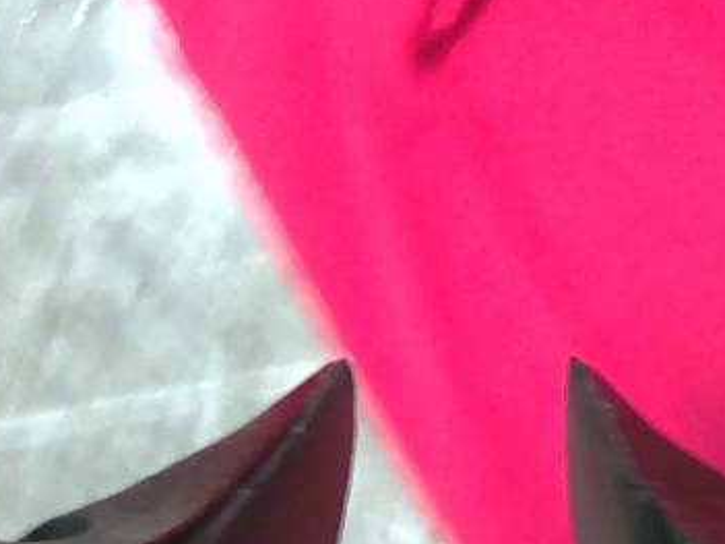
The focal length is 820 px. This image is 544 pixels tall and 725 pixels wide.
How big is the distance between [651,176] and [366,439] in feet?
0.43

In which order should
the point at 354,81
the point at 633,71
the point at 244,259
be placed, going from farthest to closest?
the point at 244,259 → the point at 354,81 → the point at 633,71

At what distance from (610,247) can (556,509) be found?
0.09m

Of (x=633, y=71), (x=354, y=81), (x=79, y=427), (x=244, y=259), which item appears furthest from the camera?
(x=79, y=427)

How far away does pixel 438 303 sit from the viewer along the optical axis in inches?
10.40

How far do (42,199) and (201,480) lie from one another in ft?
0.79

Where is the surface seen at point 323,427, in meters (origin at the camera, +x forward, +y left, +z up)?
(0.125, 0.006, -0.023)

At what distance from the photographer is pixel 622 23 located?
23.8 cm

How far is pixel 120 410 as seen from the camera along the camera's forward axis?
1.019 feet

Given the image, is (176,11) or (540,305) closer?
(540,305)

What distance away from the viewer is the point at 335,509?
0.14 metres

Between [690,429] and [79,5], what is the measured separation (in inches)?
9.84

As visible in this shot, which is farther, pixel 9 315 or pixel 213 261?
pixel 9 315

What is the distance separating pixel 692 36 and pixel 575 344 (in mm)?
101

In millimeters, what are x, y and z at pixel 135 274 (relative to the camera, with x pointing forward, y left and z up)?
(302, 79, -1)

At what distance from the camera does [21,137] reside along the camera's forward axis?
30.8cm

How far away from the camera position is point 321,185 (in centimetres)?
27.1

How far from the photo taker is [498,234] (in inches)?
10.11

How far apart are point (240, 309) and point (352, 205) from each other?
57 mm

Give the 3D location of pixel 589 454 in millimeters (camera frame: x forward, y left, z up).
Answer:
(109, -31, -25)

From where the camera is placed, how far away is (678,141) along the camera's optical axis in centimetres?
23.8

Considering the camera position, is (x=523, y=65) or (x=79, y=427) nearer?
(x=523, y=65)

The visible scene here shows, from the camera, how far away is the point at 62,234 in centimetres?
30.8
